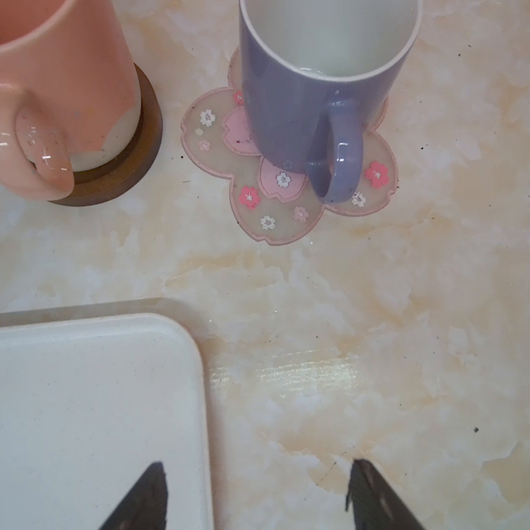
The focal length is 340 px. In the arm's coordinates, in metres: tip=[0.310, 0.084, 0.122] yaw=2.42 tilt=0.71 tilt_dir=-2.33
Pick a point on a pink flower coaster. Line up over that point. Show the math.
Pink flower coaster: at (278, 208)
Where the gripper would land: (249, 432)
Gap right in the image ≈ 0.018 m
Gap up in the image ≈ 0.136 m
Image right, in the arm's axes = (cos(yaw), sin(yaw)) = (cos(2.42), sin(2.42)) = (-0.751, 0.661)
Image up, in the arm's axes = (-sin(yaw), cos(yaw)) = (-0.661, -0.751)
Move = gap right × image right + gap up × image up = 0.018 × (-0.751, 0.661) + 0.136 × (-0.661, -0.751) = (-0.103, -0.090) m
New position = tip + move = (0.310, 0.084) + (-0.103, -0.090) = (0.207, -0.006) m
Length of the move = √((-0.103)² + (-0.090)²) = 0.137 m
Lined up before the move (within 0.02 m)? 0.137 ≥ 0.02, so no
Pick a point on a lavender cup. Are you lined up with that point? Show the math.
Lavender cup: at (308, 114)
Where the gripper would land: (249, 432)
Gap right in the image ≈ 0.026 m
Gap up in the image ≈ 0.148 m
Image right, in the arm's axes = (cos(yaw), sin(yaw)) = (cos(2.42), sin(2.42)) = (-0.751, 0.661)
Image up, in the arm's axes = (-sin(yaw), cos(yaw)) = (-0.661, -0.751)
Move = gap right × image right + gap up × image up = 0.026 × (-0.751, 0.661) + 0.148 × (-0.661, -0.751) = (-0.117, -0.094) m
New position = tip + move = (0.310, 0.084) + (-0.117, -0.094) = (0.193, -0.010) m
Length of the move = √((-0.117)² + (-0.094)²) = 0.150 m
Lined up (within 0.02 m)? 0.150 ≥ 0.02, so no
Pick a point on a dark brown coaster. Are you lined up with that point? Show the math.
Dark brown coaster: at (104, 183)
Where the gripper would land: (249, 432)
Gap right in the image ≈ -0.097 m
Gap up in the image ≈ 0.144 m
Image right, in the arm's axes = (cos(yaw), sin(yaw)) = (cos(2.42), sin(2.42)) = (-0.751, 0.661)
Image up, in the arm's axes = (-sin(yaw), cos(yaw)) = (-0.661, -0.751)
Move = gap right × image right + gap up × image up = -0.097 × (-0.751, 0.661) + 0.144 × (-0.661, -0.751) = (-0.022, -0.172) m
New position = tip + move = (0.310, 0.084) + (-0.022, -0.172) = (0.288, -0.088) m
Length of the move = √((-0.022)² + (-0.172)²) = 0.173 m
Lined up (within 0.02 m)? 0.173 ≥ 0.02, so no
